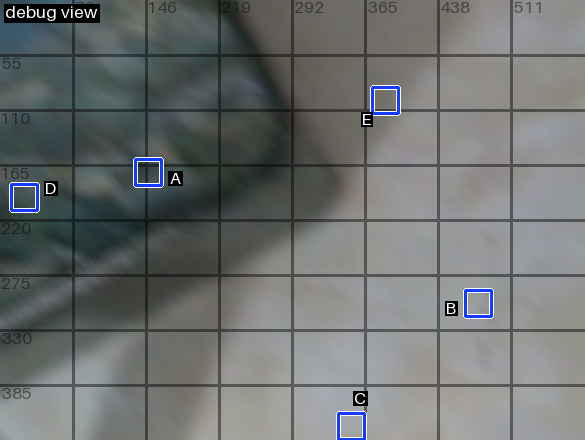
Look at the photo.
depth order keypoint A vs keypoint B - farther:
keypoint B
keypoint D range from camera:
18 centimeters
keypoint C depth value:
25 centimeters
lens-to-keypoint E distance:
25 centimeters
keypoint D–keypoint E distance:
12 centimeters
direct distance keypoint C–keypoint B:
5 centimeters
